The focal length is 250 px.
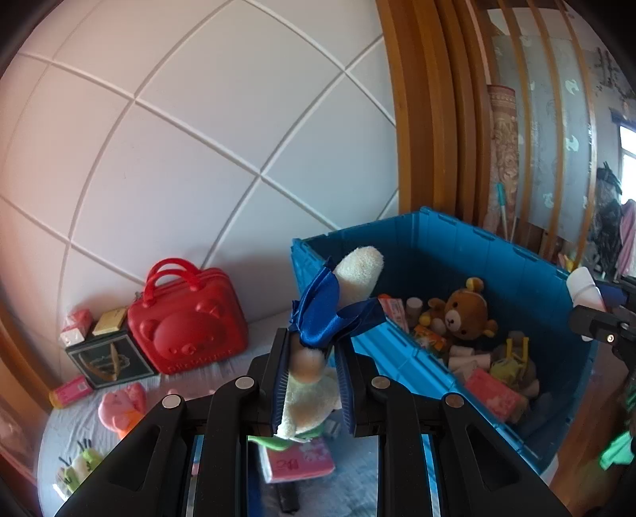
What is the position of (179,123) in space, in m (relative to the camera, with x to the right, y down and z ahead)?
(-0.337, -0.372, 0.461)

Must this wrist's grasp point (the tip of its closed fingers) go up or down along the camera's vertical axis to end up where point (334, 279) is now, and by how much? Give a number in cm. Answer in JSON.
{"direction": "up", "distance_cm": 3.2}

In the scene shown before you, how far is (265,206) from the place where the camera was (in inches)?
25.89

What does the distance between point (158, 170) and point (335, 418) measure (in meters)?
0.724

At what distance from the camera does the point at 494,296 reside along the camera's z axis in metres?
0.467

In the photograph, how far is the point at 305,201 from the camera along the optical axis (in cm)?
70.2

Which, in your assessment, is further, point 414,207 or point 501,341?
point 414,207

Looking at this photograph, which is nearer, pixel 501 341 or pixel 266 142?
pixel 501 341

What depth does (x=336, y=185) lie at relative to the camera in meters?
0.721

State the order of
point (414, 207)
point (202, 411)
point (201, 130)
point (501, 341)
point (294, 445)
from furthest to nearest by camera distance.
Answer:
point (414, 207)
point (201, 130)
point (501, 341)
point (294, 445)
point (202, 411)

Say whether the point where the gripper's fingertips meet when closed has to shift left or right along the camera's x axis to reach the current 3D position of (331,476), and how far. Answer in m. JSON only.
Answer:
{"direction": "right", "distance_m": 0.034}

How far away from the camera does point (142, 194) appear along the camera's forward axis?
19.51 inches

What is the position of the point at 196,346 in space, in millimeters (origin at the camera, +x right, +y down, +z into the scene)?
(-292, 183, 538)

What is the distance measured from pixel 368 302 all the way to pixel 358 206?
2.387ft

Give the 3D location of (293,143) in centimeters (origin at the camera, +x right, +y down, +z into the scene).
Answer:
(-5.7, -35.7, 61.2)

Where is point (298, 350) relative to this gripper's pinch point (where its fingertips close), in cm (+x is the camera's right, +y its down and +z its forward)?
(-0.6, -0.1, -3.0)

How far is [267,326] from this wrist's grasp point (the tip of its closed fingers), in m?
0.655

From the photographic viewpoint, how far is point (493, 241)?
447 millimetres

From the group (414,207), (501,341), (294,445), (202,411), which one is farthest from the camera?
(414,207)

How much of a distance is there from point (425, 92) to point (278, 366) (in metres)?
0.859

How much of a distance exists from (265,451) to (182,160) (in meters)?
0.659

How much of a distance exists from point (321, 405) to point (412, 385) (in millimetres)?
149

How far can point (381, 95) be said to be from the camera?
0.636 metres

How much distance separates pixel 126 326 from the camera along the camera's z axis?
0.505 meters

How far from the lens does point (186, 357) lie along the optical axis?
1.786ft

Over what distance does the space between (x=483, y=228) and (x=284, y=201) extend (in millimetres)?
880

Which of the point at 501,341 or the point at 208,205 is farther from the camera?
the point at 208,205
